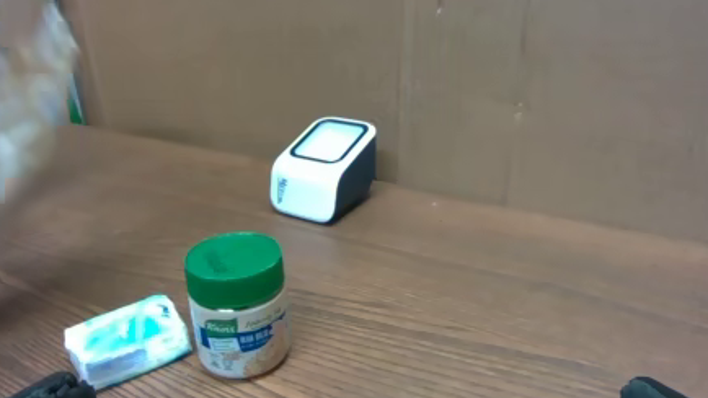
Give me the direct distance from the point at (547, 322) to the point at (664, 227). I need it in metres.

0.237 metres

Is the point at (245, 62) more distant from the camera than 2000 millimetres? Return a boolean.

false

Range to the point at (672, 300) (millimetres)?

451 millimetres

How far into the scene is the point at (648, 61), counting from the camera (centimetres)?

52.1 centimetres

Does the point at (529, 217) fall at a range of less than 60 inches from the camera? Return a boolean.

true

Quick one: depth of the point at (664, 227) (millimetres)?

564 millimetres

